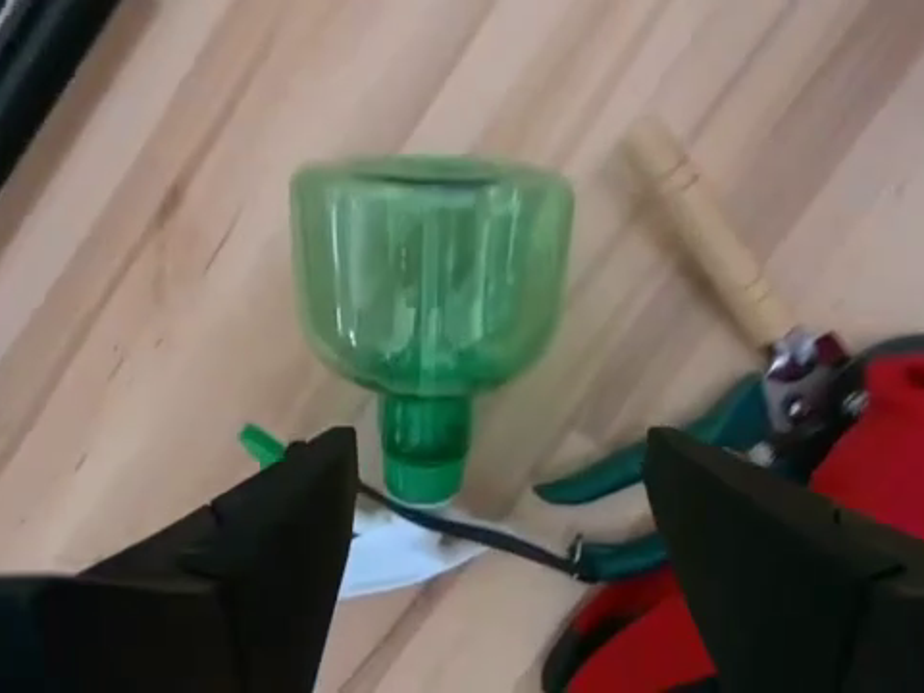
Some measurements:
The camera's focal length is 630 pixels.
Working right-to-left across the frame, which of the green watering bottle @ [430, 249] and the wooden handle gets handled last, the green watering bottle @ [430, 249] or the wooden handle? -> the green watering bottle
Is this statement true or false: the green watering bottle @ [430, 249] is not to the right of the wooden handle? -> true
